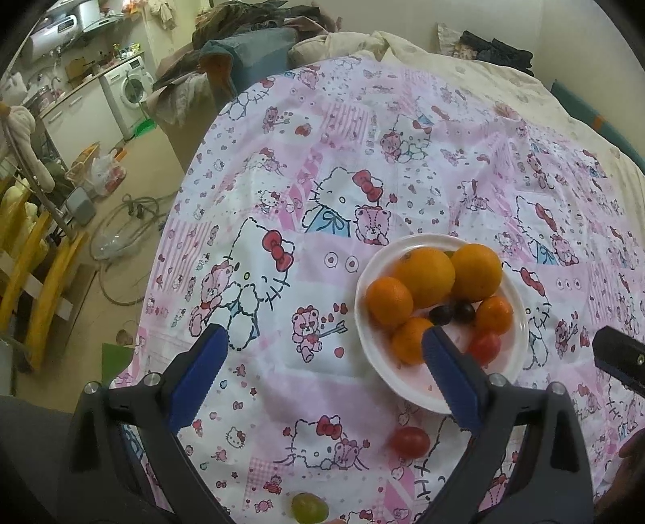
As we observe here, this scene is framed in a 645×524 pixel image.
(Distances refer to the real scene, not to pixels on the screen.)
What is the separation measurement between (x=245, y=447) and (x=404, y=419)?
141 millimetres

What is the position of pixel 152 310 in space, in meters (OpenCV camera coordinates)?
(-0.219, 0.066, 0.258)

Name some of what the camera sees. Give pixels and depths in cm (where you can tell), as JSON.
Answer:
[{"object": "white plate", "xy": [511, 362], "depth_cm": 18.0}, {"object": "cloth", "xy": [323, 202], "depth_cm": 30.4}, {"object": "washing machine", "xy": [129, 92]}, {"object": "red cherry tomato", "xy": [485, 346], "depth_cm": 18.7}, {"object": "green grape", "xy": [309, 507]}]

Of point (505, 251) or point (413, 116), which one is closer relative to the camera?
point (505, 251)

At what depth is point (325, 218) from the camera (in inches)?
11.35

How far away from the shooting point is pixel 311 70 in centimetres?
41.0

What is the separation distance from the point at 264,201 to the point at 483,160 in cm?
36.6

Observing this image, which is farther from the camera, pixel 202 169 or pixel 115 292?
pixel 115 292

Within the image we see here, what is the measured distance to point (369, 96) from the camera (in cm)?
45.6

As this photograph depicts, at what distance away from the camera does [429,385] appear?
187mm

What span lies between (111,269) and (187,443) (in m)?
1.15

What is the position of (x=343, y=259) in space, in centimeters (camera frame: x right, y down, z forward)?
(2.0, 0.0, 26.0)

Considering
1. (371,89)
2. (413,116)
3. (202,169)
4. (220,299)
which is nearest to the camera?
(220,299)

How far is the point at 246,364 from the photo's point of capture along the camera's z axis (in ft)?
0.62

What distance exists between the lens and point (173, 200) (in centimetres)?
106.4

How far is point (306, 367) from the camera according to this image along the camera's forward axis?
20.1cm

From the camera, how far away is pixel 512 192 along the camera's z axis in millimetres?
333

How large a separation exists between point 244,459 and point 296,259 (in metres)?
0.20
